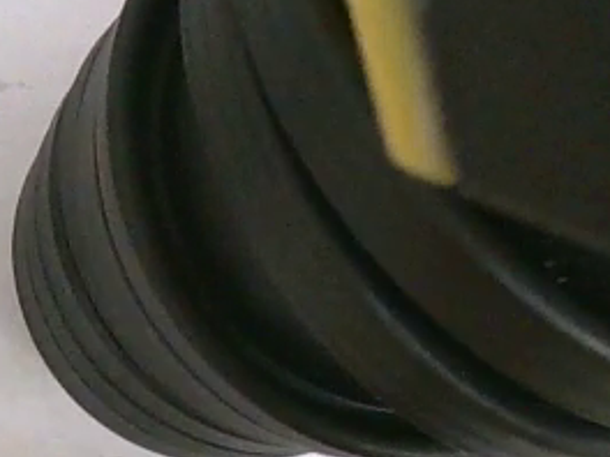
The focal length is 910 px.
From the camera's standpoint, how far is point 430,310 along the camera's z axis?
76mm

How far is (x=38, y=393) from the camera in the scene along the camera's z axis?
0.180 meters

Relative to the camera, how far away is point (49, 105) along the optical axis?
0.198m

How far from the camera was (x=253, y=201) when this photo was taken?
0.285 ft

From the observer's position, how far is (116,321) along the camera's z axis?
0.402ft

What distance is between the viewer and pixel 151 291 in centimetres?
10.3

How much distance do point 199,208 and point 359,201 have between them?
2.9 cm

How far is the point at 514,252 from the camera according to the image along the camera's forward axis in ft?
0.234

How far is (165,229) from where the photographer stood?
103 mm

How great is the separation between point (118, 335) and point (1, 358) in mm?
66

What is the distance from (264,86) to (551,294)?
0.031 meters

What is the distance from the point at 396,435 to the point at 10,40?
136 mm

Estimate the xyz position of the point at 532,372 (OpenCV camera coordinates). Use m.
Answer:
(0.019, 0.012, 0.075)

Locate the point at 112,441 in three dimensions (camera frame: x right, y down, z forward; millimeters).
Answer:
(-39, 43, 183)

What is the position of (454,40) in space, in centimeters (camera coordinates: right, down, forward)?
(0.7, -0.8, 4.1)

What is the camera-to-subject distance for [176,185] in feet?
0.335

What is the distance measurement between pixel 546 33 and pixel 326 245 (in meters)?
0.046
